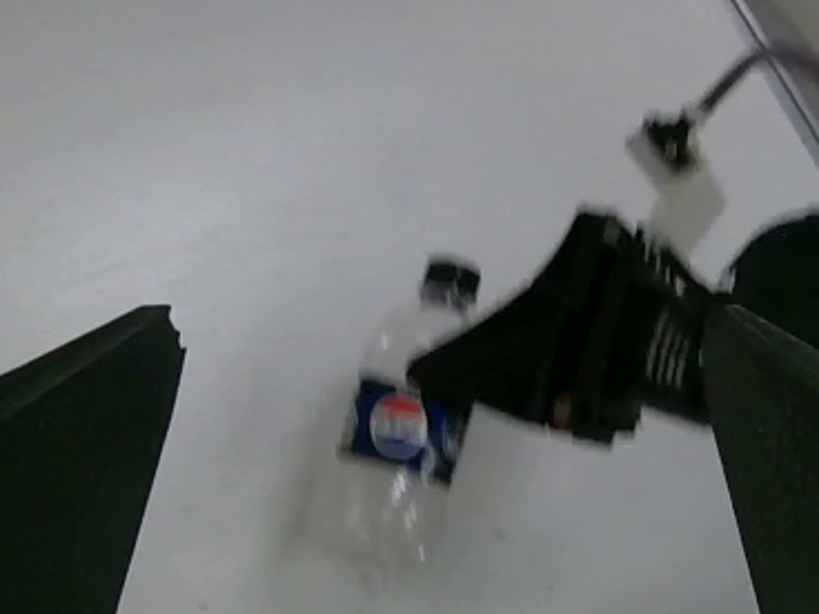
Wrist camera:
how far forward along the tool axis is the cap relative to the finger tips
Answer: approx. 8.0 in
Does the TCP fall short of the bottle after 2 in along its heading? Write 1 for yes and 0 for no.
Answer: 1
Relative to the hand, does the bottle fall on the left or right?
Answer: left
